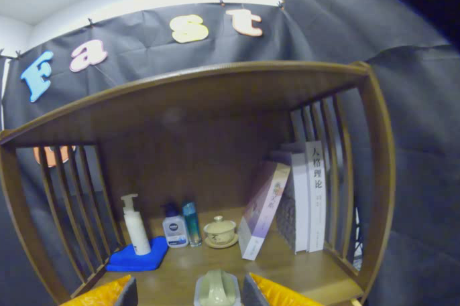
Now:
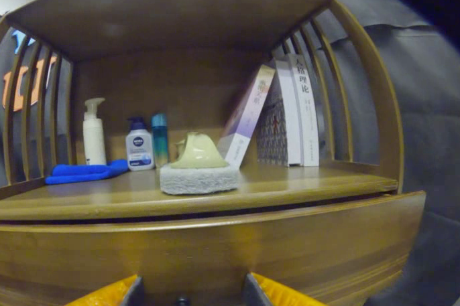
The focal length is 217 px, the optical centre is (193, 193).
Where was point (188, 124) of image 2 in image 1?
[214, 205]
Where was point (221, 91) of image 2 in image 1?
[242, 169]
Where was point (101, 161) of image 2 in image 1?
[146, 248]
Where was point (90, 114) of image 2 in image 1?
[129, 209]
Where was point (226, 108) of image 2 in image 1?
[246, 188]
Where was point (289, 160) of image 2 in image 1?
[296, 249]
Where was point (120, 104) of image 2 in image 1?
[150, 188]
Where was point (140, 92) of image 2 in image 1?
[167, 175]
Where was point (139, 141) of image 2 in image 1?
[174, 227]
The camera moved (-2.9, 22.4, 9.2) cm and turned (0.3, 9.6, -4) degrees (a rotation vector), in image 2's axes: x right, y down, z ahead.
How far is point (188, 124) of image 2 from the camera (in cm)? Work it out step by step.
Same point in image 1: (214, 205)
Lens distortion: too large to triangulate
Depth ≈ 48.7 cm
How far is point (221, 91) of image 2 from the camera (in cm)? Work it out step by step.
Same point in image 1: (242, 169)
Lens distortion: too large to triangulate
Depth ≈ 47.0 cm
